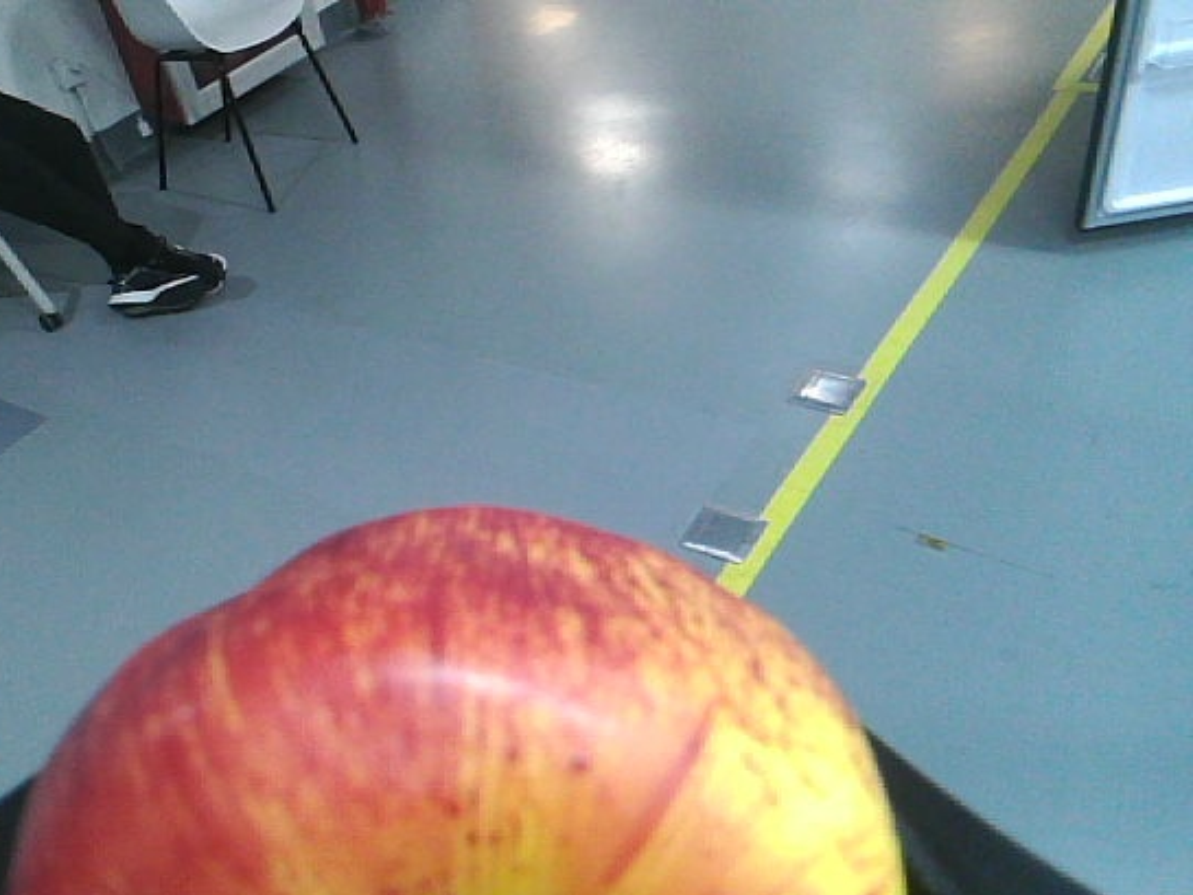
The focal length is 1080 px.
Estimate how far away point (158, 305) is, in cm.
275.0
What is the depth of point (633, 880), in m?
0.076
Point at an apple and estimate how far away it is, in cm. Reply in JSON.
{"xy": [452, 747], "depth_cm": 7.7}
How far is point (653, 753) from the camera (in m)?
0.078
